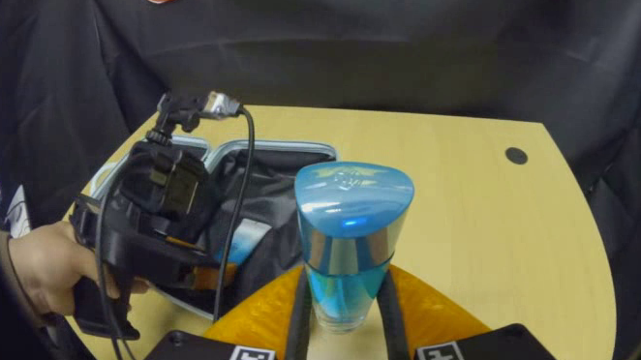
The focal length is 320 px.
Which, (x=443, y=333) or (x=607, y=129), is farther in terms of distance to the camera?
(x=607, y=129)

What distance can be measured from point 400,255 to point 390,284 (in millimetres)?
331

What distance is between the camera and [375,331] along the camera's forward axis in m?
0.336

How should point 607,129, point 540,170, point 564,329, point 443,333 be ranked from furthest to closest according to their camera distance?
point 607,129, point 540,170, point 564,329, point 443,333

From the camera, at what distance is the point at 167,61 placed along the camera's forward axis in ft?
2.539

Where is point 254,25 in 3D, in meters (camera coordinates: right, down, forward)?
(-0.164, -0.416, 0.669)

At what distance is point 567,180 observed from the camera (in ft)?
1.569

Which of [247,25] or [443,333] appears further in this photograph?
[247,25]

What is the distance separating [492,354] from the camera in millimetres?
63

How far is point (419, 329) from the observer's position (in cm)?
8.8

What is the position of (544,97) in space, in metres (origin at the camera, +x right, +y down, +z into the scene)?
(0.562, -0.226, 0.631)

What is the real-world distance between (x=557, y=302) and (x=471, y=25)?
24.39 inches

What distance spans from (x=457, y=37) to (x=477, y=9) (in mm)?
89

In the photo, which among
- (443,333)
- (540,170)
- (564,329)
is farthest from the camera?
(540,170)

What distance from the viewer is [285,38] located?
0.687 metres

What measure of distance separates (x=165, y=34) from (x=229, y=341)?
905mm

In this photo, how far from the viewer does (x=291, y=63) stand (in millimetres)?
735

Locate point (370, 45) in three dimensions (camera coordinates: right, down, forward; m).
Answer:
(0.111, -0.343, 0.655)

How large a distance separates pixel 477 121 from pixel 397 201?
2.235ft

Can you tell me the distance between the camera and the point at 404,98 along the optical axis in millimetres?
737

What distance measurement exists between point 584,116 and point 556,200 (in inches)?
16.87

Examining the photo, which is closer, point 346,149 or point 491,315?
point 491,315

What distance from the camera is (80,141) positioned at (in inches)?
30.74
